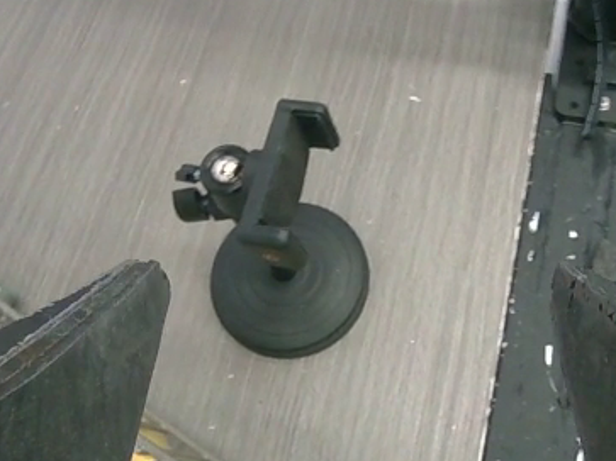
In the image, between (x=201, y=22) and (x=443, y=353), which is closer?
(x=443, y=353)

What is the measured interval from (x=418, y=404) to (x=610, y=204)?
198 millimetres

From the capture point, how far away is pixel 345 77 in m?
0.54

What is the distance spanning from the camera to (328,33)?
559 millimetres

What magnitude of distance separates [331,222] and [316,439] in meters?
0.15

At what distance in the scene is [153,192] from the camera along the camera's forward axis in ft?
1.73

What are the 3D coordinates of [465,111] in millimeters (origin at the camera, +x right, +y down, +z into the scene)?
(124, -94, 511)

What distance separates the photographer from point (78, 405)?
111 millimetres

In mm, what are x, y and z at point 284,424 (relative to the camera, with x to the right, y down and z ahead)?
(-15, 126, 445)

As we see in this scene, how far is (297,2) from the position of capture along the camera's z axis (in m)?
0.58

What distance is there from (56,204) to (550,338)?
1.252ft

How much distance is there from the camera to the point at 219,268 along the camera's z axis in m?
0.48

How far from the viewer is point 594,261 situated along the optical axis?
0.45m

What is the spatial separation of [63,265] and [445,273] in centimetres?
28.2

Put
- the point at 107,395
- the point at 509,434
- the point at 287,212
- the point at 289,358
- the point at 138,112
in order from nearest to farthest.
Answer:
the point at 107,395 → the point at 287,212 → the point at 509,434 → the point at 289,358 → the point at 138,112

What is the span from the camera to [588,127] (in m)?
0.48

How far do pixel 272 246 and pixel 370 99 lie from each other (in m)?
0.27

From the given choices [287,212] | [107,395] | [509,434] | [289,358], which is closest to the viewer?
[107,395]

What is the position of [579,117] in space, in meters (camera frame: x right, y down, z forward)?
(0.206, -0.086, 0.486)

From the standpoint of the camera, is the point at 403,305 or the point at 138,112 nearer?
the point at 403,305

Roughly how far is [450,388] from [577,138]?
0.21 metres

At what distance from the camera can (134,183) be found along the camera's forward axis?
1.744 feet

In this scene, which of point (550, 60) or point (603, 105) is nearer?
point (603, 105)
